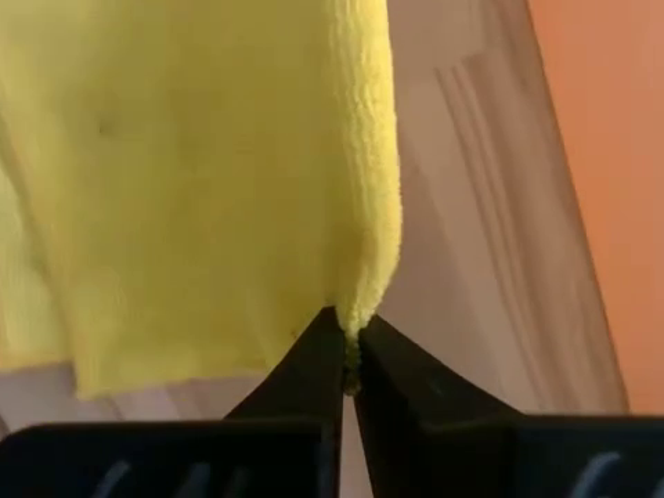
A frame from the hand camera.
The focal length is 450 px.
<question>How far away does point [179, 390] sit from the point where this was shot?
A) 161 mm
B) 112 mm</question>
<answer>A</answer>
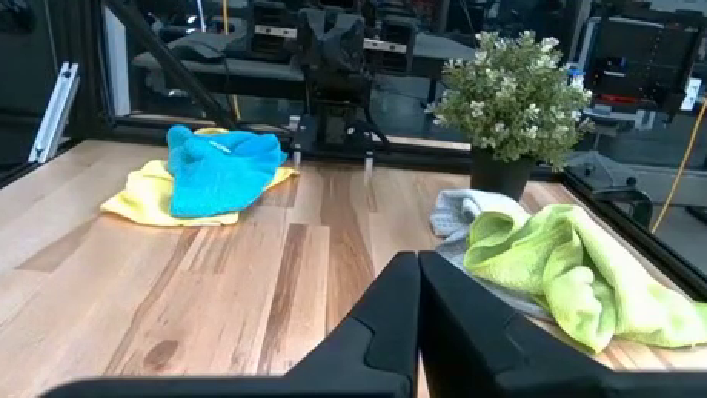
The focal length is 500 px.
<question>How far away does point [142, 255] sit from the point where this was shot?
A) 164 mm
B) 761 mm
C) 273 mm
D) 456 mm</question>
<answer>D</answer>
